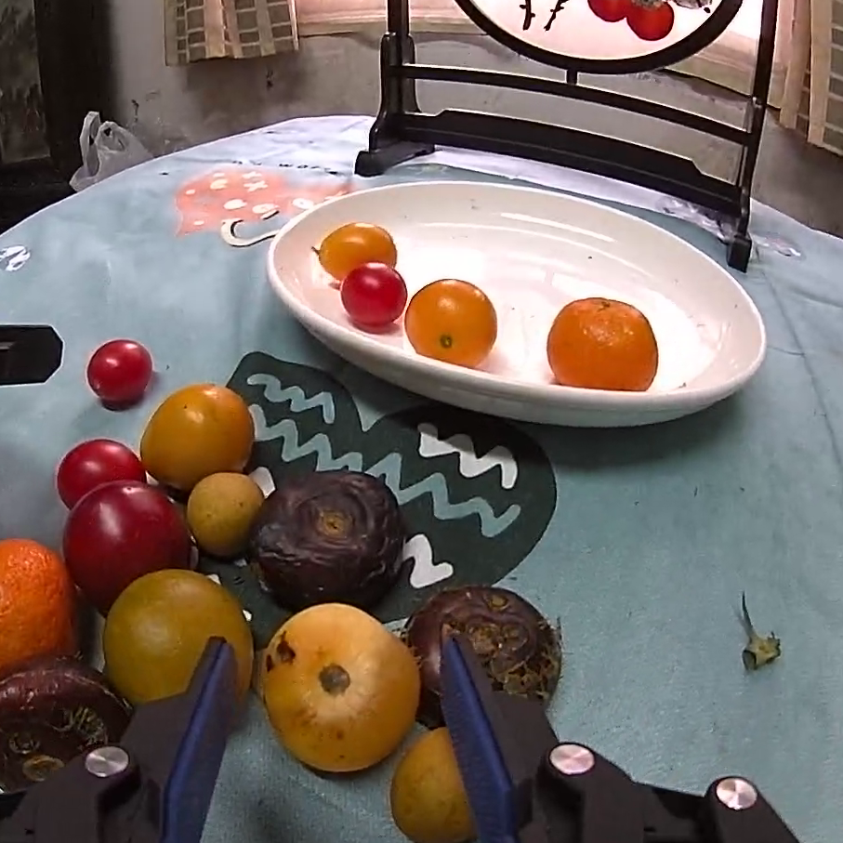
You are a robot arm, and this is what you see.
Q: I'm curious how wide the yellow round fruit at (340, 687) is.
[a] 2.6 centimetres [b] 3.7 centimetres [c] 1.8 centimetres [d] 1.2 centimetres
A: b
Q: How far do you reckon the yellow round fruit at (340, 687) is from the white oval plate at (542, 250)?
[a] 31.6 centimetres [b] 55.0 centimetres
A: a
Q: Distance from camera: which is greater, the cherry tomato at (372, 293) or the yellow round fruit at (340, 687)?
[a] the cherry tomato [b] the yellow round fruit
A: a
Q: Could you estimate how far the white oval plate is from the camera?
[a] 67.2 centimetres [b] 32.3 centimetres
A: b
